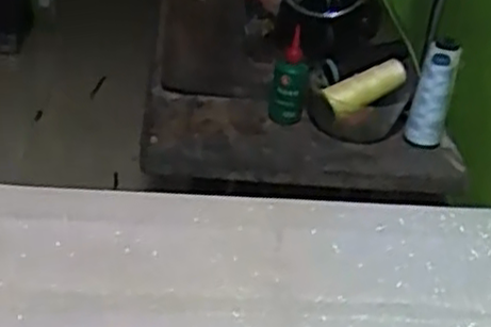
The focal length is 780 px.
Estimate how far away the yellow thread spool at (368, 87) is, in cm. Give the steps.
Edge pixels: (329, 104), (405, 69)
Real span ≈ 10.0 cm
Span in the image = √((405 − 329)² + (104 − 69)²) = 84 px
Distance from the camera = focal length × real span / span in the image = 780 × 10.0 / 84 = 92.9 cm
